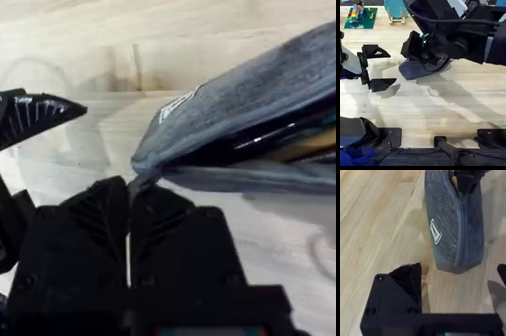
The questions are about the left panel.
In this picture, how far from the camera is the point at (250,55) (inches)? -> 11.1 inches, roughly.
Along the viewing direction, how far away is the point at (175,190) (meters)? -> That's 0.340 meters.
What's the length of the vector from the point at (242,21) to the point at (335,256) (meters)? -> Somewhere around 0.200 meters.
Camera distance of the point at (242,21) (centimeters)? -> I'd say 27.7 centimeters.
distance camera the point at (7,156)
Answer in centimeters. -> Somewhere near 48.2 centimeters.
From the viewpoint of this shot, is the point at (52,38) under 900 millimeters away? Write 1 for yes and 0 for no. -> 1
